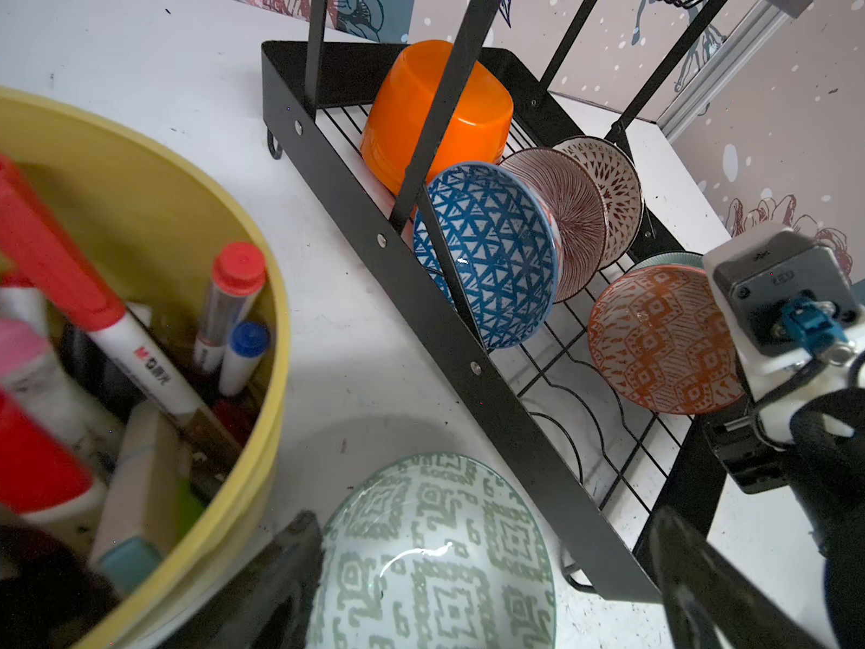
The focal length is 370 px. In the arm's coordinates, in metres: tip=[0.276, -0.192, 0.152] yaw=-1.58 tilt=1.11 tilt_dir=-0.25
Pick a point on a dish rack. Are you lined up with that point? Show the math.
Dish rack: at (382, 240)
Spot straight below the gripper: (375, 553)
Offset right in the picture ≈ -0.029 m
Offset up in the picture ≈ 0.154 m
Picture right, in the arm's axes = (cos(yaw), sin(yaw)) = (cos(-1.58), sin(-1.58)) = (-0.009, -1.000)
Picture up, in the arm's axes = (-sin(yaw), cos(yaw)) = (1.000, -0.009)
Move = offset right × picture right + offset up × picture up = -0.029 × (-0.009, -1.000) + 0.154 × (1.000, -0.009) = (0.154, 0.028) m
Goal = tip + move = (0.276, -0.192) + (0.154, 0.028) = (0.430, -0.164) m
Length of the move = √(0.154² + 0.028²) = 0.157 m
Lined up (within 0.02 m)? 0.157 ≥ 0.02, so no
